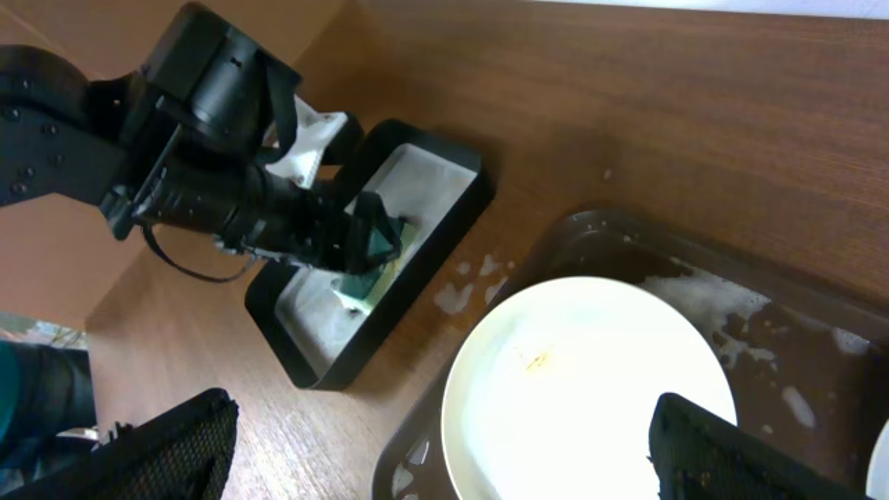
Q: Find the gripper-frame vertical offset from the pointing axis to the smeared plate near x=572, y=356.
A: 133 millimetres down
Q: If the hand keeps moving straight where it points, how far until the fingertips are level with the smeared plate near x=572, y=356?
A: 190 millimetres
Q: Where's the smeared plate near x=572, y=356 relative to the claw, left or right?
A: Right
